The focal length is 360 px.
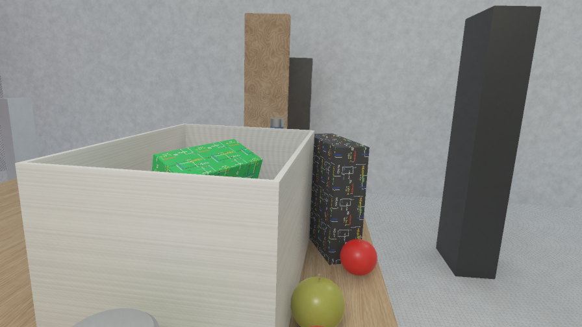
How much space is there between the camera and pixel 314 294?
437 millimetres

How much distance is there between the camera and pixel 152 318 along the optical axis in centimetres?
30.4

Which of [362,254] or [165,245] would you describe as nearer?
[165,245]

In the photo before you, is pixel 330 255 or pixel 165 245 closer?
pixel 165 245

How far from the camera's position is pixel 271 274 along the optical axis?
0.34 m

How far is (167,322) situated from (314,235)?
14.93 inches

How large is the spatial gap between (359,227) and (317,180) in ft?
0.38

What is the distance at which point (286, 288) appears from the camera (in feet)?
1.36

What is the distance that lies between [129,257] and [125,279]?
0.03 meters

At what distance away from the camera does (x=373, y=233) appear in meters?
2.59

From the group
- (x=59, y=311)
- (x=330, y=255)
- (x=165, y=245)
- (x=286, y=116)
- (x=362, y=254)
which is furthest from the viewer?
(x=286, y=116)

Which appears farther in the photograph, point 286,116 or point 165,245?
point 286,116

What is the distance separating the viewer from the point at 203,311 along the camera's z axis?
0.36 meters

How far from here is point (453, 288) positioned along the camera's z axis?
6.290 ft

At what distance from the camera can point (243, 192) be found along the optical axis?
1.063ft

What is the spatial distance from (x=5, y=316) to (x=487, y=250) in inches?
83.31

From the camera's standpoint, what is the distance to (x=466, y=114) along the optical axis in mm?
1993

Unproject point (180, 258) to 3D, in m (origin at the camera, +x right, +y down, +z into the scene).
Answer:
(-0.106, 0.091, 0.347)

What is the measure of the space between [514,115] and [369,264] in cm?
165.6

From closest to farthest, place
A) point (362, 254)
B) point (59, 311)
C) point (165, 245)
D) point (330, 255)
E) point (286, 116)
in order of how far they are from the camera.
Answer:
point (165, 245)
point (59, 311)
point (362, 254)
point (330, 255)
point (286, 116)

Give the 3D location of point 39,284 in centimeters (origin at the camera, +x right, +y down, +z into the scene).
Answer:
(-26.2, 12.6, 37.8)

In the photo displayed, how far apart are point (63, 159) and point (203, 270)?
0.21m

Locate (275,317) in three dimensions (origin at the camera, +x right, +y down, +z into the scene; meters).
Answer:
(-0.015, 0.147, 0.346)
